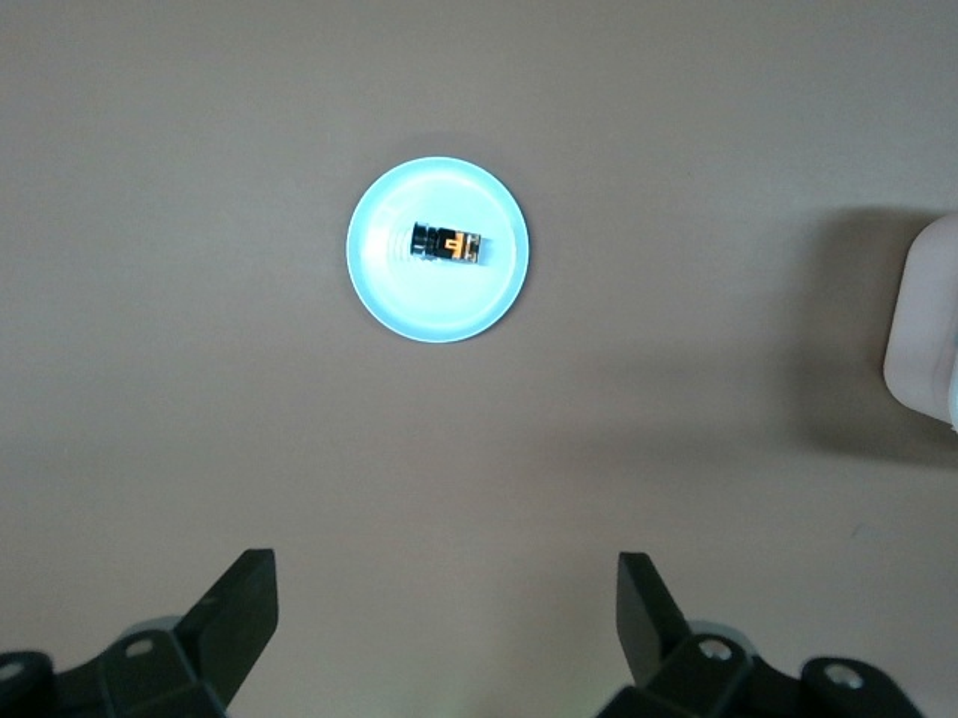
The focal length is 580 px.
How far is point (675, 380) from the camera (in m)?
0.609
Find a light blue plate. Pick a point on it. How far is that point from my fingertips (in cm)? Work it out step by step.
Where the fingertips would meet: pixel (447, 584), depth ≈ 16.4 cm
Light blue plate: pixel (430, 299), depth ≈ 60.4 cm
Forward = object depth − fingertip depth = 60.4 − 16.4 = 44.0 cm
Right of the fingertips ≈ -4.5 cm
Down from the fingertips ≈ -13.0 cm
Straight-line distance = √(forward² + right² + down²) = √(44.0² + (-4.5)² + (-13.0)²) = 46.1 cm
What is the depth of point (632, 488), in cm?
62.7
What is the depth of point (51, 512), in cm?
66.4
